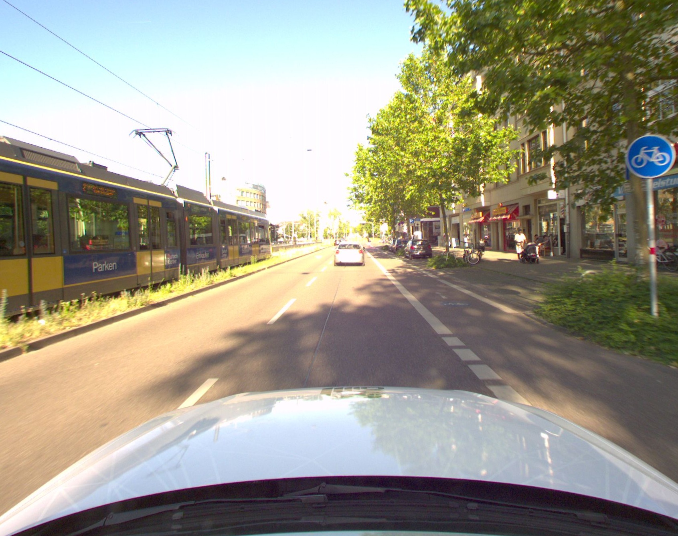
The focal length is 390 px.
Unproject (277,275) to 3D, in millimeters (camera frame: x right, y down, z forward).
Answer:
(-2789, 299, 17977)

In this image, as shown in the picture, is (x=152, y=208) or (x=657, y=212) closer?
(x=152, y=208)

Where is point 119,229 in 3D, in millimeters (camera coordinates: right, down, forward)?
(-5547, -990, 9964)

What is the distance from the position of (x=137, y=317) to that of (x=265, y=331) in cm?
317

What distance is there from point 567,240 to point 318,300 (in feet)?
52.1

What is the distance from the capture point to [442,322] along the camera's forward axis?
24.1ft

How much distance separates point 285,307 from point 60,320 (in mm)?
4282

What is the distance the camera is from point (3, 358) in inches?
209

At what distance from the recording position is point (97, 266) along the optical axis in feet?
29.6

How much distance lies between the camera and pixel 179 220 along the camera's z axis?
43.7 ft

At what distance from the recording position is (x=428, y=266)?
21.2 meters

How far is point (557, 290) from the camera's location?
24.5ft

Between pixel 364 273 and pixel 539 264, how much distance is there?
822cm

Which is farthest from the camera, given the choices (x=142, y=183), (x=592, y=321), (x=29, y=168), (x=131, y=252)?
(x=142, y=183)

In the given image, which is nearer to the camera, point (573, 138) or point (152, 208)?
point (573, 138)

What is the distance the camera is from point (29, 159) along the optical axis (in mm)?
7487

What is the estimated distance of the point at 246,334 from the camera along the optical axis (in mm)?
6728

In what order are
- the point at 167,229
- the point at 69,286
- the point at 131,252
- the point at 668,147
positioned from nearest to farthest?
the point at 668,147 → the point at 69,286 → the point at 131,252 → the point at 167,229

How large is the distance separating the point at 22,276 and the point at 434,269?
17.1 metres

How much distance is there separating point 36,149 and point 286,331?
628 centimetres

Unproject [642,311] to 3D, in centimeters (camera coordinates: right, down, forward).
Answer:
(456, 63, 578)

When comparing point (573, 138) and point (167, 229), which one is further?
point (167, 229)

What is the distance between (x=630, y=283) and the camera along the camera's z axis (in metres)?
6.69
